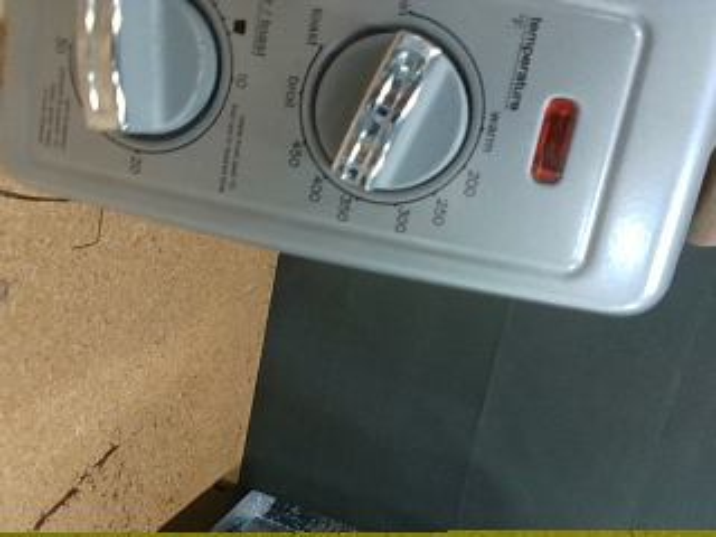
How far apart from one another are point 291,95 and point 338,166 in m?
0.03

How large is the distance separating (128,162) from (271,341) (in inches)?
16.54

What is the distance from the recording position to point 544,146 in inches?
6.31

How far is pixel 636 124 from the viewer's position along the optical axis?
15.9cm

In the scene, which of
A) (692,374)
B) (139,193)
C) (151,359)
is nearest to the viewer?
(139,193)

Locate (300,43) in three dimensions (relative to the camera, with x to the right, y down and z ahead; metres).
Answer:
(-0.016, -0.052, 0.162)

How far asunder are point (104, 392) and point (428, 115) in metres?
0.30

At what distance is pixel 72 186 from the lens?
0.18 metres

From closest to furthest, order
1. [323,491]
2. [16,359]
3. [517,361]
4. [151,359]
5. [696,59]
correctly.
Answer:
[696,59] < [16,359] < [151,359] < [517,361] < [323,491]

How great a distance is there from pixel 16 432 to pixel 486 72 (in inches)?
11.31

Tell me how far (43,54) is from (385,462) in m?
0.46

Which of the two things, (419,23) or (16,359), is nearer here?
(419,23)

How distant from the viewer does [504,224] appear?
164 mm

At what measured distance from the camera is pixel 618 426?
0.50 m

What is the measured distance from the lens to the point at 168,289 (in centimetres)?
42.3

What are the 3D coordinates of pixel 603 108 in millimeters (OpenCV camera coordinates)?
(54, -36, 158)

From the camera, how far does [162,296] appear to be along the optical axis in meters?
0.42

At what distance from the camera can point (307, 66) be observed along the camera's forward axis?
0.531 feet

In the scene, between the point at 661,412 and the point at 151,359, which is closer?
the point at 151,359

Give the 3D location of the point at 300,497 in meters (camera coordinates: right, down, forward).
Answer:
(-0.059, 0.202, 0.599)

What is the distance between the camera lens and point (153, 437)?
453 mm

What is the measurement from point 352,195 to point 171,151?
48 millimetres

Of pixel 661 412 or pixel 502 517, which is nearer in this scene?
pixel 661 412
